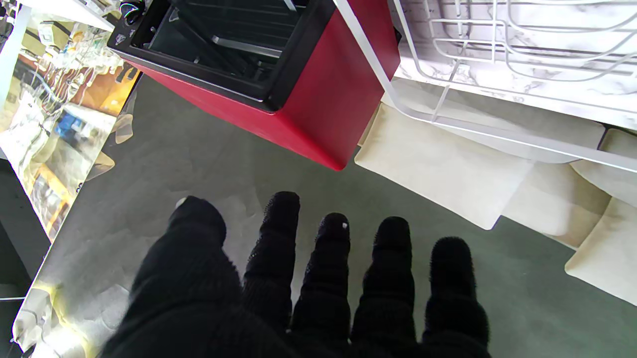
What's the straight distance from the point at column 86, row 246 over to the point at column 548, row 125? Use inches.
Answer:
48.9 in.
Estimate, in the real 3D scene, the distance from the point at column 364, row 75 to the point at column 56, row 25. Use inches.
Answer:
123.3 in.
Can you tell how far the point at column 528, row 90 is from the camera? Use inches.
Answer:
12.9 in.
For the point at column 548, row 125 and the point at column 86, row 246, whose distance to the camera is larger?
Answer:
The point at column 86, row 246.
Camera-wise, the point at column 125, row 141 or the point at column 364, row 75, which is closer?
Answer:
The point at column 364, row 75.
